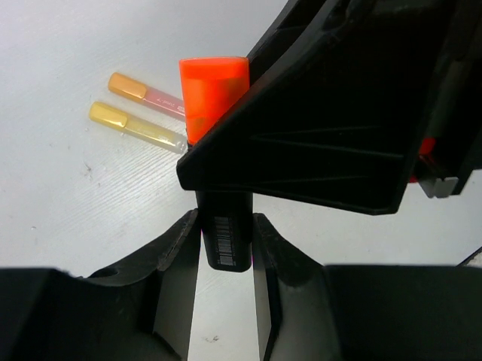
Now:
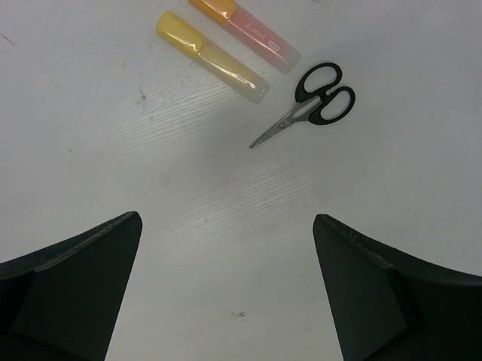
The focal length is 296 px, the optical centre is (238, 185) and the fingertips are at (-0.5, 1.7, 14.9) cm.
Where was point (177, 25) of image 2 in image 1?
[105, 110]
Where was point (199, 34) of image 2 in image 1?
[123, 113]
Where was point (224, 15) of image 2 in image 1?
[139, 96]
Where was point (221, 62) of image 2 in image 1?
[145, 130]
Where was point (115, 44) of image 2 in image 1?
[59, 134]
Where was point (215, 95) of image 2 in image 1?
[147, 155]
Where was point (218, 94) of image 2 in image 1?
[149, 154]
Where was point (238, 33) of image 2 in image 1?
[153, 106]
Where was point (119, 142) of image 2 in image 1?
[75, 210]
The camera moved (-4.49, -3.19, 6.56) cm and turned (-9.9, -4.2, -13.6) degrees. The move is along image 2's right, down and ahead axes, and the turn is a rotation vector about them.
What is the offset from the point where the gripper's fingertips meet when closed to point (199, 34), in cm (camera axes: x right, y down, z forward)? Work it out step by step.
Same point in image 1: (123, 113)
Lens distortion: small
Without the rotation = (123, 113) rotated by (9.9, 4.2, 13.6) degrees = (167, 35)
Parallax in x = 167 − 199 = -32 px
Pixels from centre = 167 − 238 = -71 px
Depth = (focal length × move right − pixels from centre × move ahead) / parallax = (296 × (-4.49) − (-71) × 6.56) / (-32) = (-1329.04 − (-465.76)) / (-32) = -863.28 / (-32) = 27.0 cm
Right of the camera = (x − centre x) × depth / focal length = (199 − 238) × 27.0 / 296 = -3.6 cm
Down from the camera = (y − centre y) × depth / focal length = (34 − 185) × 27.0 / 296 = -13.8 cm
Offset = (right, down, depth) − fingertips = (-3.6, -13.8, 27.0) − (-0.5, 1.7, 14.9) = (-3.1, -15.5, 12.1) cm
Between the fingers? no
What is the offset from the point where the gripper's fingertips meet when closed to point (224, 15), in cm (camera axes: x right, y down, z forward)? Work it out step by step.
Same point in image 1: (139, 96)
Lens distortion: small
Without the rotation = (139, 96) rotated by (9.9, 4.2, 13.6) degrees = (187, 19)
Parallax in x = 187 − 224 = -37 px
Pixels from centre = 187 − 238 = -51 px
Depth = (focal length × move right − pixels from centre × move ahead) / parallax = (296 × (-4.49) − (-51) × 6.56) / (-37) = (-1329.04 − (-334.56)) / (-37) = -994.48 / (-37) = 26.9 cm
Right of the camera ≈ -1.2 cm
Down from the camera ≈ -15.6 cm
Offset = (right, down, depth) − fingertips = (-1.2, -15.6, 26.9) − (-0.5, 1.7, 14.9) = (-0.7, -17.3, 12.0) cm
Between the fingers? no
